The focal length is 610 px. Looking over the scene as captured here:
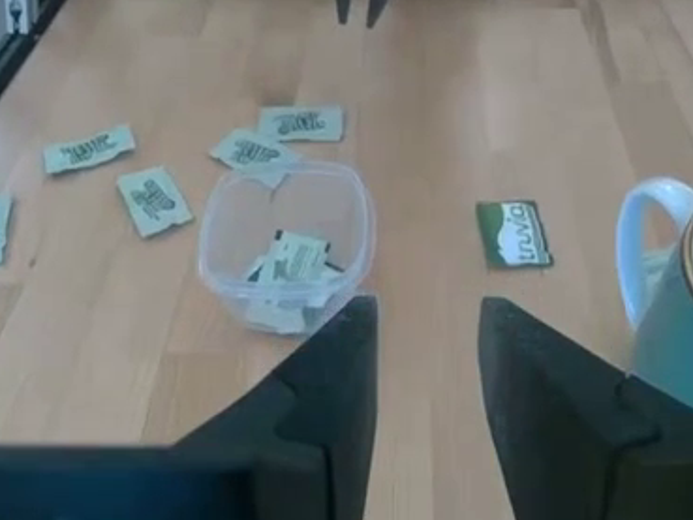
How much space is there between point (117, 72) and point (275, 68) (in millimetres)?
128

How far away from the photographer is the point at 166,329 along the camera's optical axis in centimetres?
33.6

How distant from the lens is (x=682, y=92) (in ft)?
1.462

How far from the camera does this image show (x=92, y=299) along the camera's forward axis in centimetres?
35.1

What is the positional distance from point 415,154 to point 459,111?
0.058 metres

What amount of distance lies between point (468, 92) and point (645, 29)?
183 millimetres

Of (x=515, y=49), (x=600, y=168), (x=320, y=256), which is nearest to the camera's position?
(x=320, y=256)

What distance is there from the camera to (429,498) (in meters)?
0.275

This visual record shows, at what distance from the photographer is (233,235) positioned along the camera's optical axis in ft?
1.149

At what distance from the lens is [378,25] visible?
519mm

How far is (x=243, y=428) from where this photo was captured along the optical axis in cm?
6.4

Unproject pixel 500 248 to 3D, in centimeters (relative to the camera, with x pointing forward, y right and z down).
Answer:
(36.1, 9.3, -0.7)

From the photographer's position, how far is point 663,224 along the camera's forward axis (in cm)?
36.7

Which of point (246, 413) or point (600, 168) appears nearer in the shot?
point (246, 413)

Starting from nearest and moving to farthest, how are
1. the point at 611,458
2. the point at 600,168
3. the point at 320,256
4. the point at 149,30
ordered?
the point at 611,458 < the point at 320,256 < the point at 600,168 < the point at 149,30

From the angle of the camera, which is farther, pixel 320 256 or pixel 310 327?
pixel 320 256

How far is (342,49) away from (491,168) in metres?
0.177

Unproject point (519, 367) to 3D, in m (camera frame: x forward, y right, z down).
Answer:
(0.084, 0.024, 0.015)

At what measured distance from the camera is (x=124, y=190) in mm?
401

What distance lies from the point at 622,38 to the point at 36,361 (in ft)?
1.617

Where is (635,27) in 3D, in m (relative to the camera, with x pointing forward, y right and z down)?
(0.504, 0.249, -0.200)

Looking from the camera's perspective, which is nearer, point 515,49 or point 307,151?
point 307,151

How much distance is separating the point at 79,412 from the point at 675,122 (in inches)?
16.78
